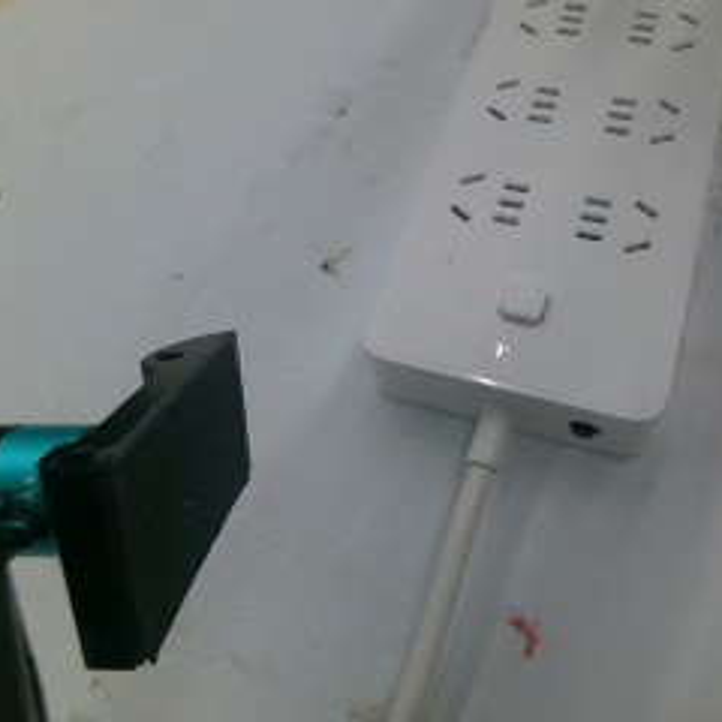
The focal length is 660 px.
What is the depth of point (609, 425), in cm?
17.4
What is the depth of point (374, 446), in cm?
20.2
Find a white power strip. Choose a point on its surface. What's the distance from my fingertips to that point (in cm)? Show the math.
Where the fingertips would meet: at (492, 404), depth ≈ 11.4 cm
White power strip: at (558, 182), depth ≈ 20.3 cm
Ahead = object depth - fingertip depth = 20.3 - 11.4 = 8.9 cm
Right of the fingertips ≈ 2.8 cm
Down from the fingertips ≈ -6.3 cm
Distance = sqrt(ahead^2 + right^2 + down^2) = sqrt(8.9^2 + 2.8^2 + (-6.3)^2) = 11.3 cm
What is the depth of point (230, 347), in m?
0.103
